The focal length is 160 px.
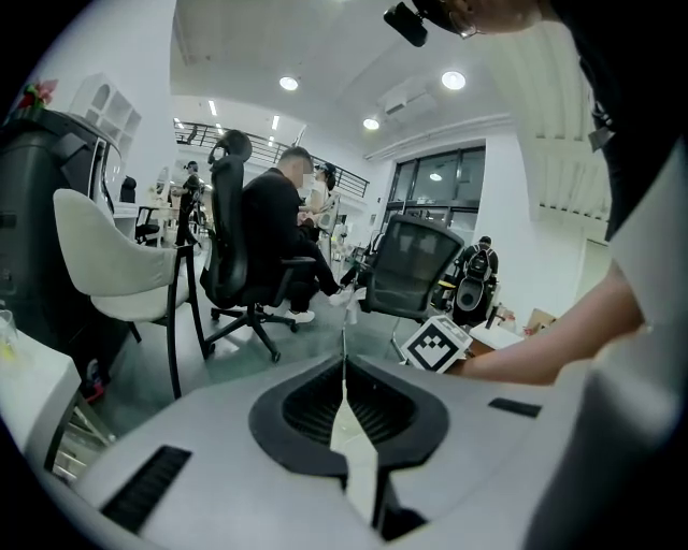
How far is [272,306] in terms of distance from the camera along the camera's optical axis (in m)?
0.80

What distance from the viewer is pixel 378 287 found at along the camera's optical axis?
0.98m

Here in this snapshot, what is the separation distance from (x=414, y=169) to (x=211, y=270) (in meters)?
6.29

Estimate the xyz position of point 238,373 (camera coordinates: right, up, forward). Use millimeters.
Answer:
(-549, -518, 687)

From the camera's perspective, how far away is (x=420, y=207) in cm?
457.3

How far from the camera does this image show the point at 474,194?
10.667ft

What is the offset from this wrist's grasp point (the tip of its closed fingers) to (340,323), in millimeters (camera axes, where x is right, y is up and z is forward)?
(-34, -431, 1449)

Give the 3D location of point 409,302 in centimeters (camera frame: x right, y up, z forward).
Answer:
(43.2, -17.9, 100.5)

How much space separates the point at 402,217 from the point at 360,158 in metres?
6.61

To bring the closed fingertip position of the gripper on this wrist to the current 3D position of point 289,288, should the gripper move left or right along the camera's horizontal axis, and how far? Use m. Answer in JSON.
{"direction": "left", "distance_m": 0.310}

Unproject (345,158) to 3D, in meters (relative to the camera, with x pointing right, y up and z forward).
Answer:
(0.109, 4.547, 5.509)

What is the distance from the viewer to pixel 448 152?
12.198 feet

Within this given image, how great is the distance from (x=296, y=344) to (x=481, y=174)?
5412mm

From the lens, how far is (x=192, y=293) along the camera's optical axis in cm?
51.9

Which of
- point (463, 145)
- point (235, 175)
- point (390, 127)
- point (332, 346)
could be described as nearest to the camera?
point (235, 175)

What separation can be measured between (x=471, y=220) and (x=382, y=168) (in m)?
3.98

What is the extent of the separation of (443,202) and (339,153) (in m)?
4.23

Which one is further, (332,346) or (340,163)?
(340,163)

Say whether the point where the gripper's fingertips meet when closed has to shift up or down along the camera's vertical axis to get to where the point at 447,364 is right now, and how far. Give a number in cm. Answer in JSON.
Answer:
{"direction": "down", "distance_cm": 6.1}

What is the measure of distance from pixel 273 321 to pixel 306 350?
1.033 ft

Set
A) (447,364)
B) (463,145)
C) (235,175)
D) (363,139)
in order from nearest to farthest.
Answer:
(447,364)
(235,175)
(463,145)
(363,139)

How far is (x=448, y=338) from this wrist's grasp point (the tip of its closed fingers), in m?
0.15

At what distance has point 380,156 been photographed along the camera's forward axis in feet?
17.60

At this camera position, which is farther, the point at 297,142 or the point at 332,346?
the point at 297,142

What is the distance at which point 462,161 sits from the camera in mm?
3459

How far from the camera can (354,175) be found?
5788mm

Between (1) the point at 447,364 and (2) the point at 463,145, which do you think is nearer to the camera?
(1) the point at 447,364
